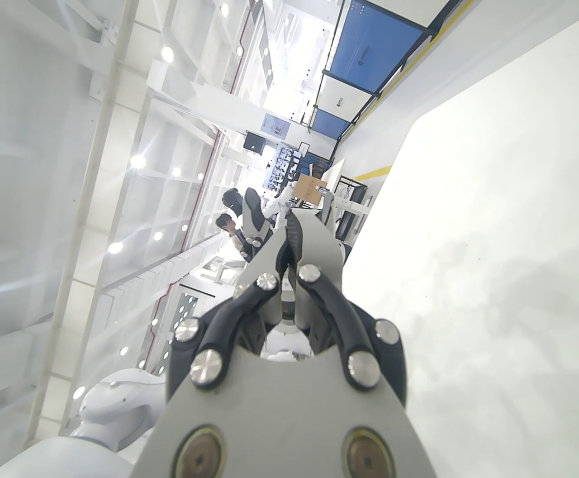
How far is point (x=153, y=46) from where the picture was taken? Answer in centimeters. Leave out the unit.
270.9
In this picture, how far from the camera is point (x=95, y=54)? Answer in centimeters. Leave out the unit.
244.1
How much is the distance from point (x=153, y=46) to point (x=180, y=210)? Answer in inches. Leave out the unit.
123.4
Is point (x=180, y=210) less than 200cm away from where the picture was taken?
no
